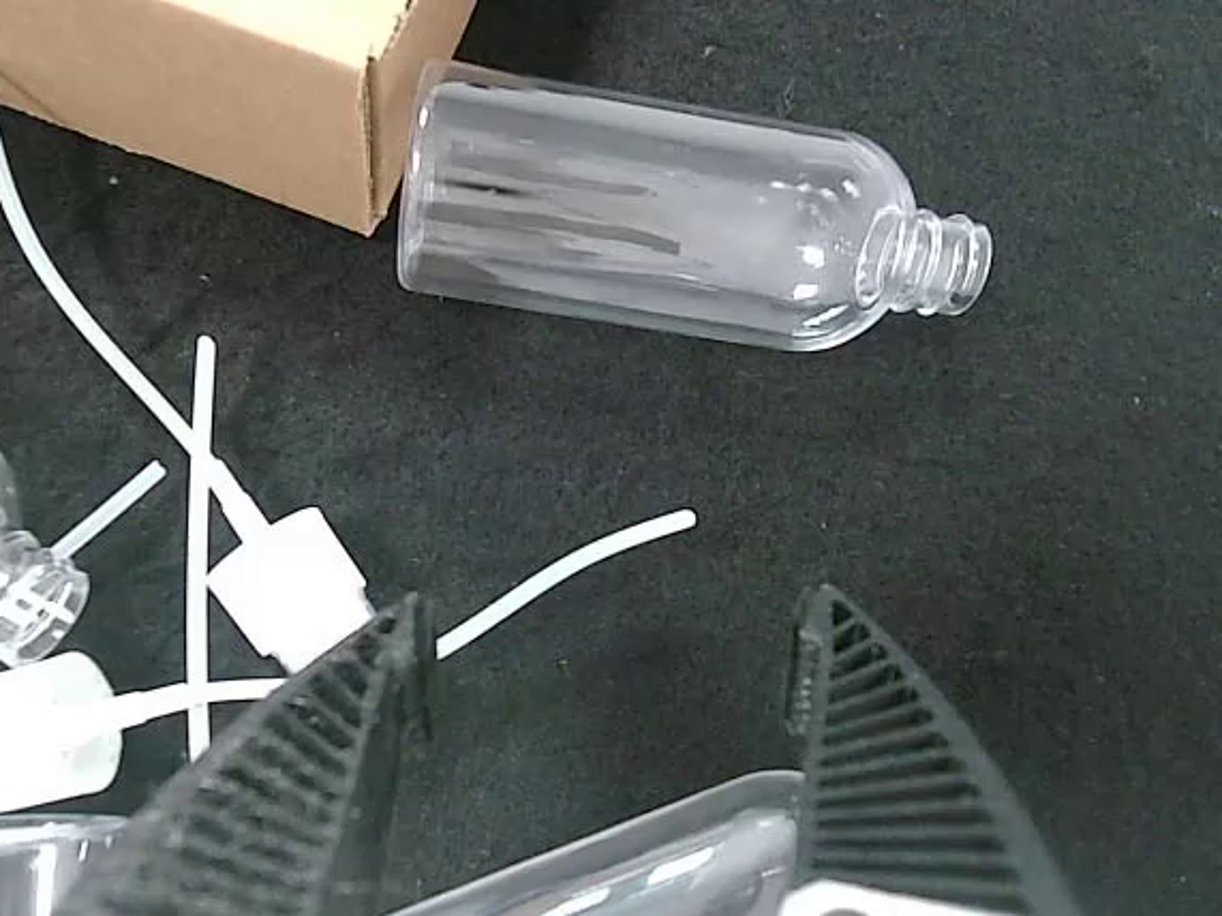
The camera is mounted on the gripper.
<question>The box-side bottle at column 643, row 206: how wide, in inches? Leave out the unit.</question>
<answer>1.6</answer>
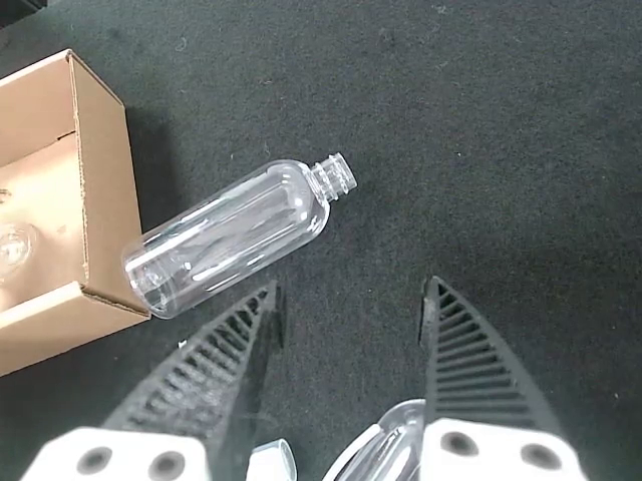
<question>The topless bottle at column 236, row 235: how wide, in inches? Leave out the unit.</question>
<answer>1.6</answer>
